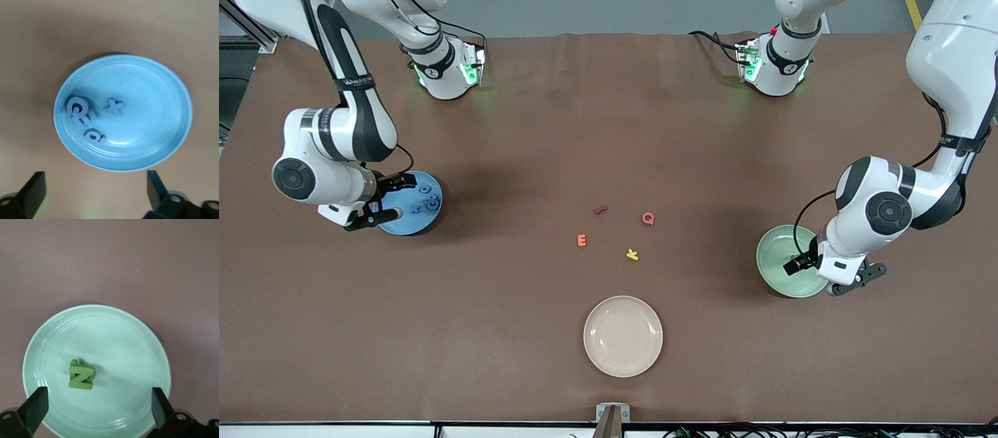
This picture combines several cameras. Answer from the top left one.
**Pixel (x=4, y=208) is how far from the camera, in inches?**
~3.8 inches

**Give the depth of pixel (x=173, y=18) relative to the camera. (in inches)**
~8.1 inches

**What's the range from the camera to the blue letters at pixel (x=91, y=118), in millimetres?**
~267 millimetres

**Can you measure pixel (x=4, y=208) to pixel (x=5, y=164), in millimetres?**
~279 millimetres

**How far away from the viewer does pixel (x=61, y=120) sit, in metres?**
~0.260 metres

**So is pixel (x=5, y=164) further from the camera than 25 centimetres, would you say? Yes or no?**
yes

